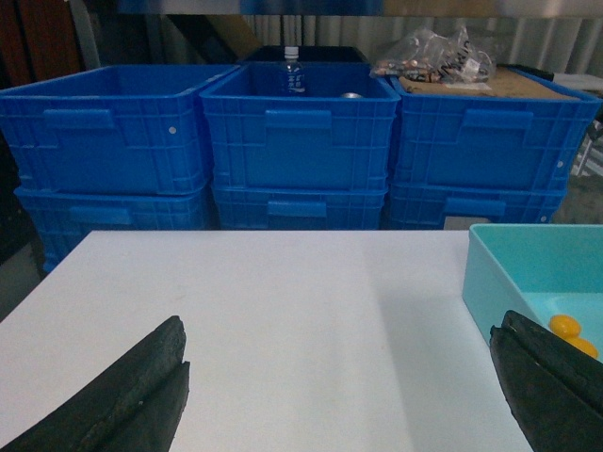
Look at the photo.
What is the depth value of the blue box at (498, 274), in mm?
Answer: 382mm
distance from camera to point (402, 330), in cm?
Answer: 45cm
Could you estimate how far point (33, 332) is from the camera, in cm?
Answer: 44cm
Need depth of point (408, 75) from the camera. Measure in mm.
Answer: 778mm
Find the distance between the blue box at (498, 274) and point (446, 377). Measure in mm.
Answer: 117mm
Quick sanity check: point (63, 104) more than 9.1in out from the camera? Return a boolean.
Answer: true
